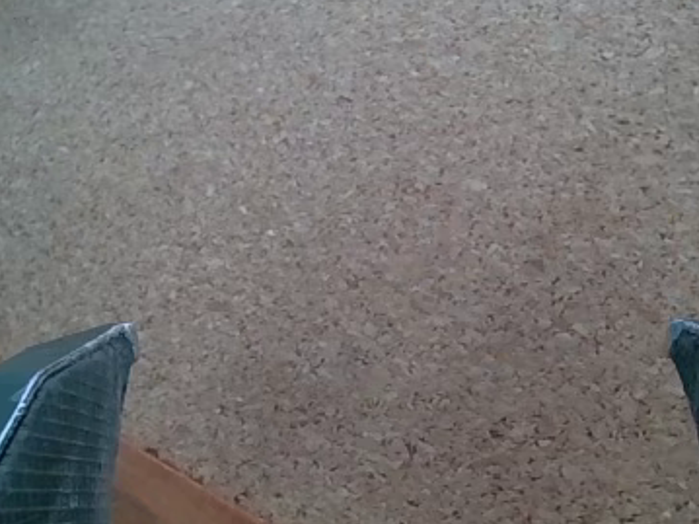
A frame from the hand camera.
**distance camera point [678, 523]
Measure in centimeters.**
13.7 cm

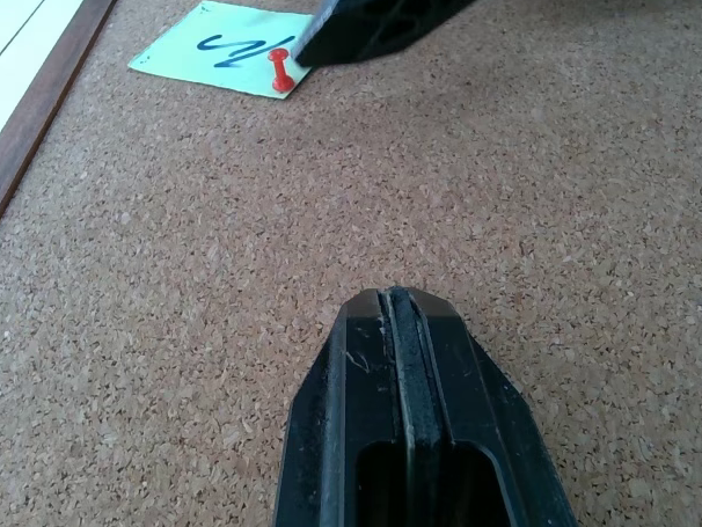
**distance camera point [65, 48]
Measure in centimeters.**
20.4 cm

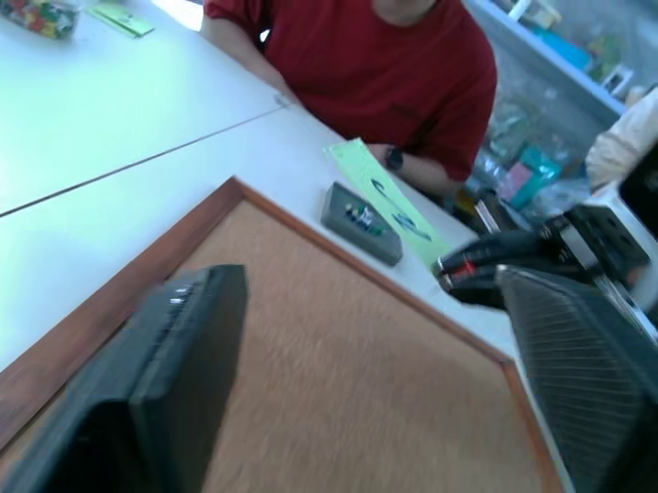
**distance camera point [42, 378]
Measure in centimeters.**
14.0 cm

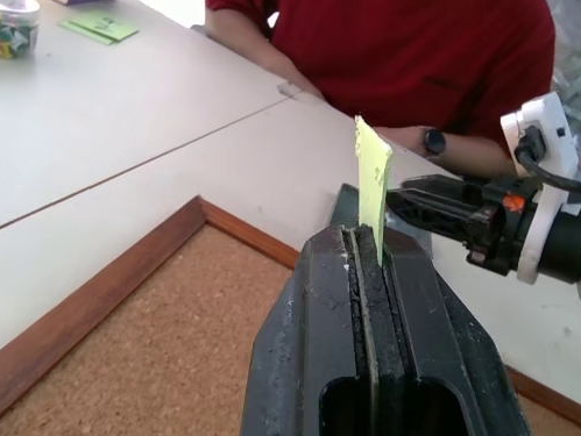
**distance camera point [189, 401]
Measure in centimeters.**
19.2 cm

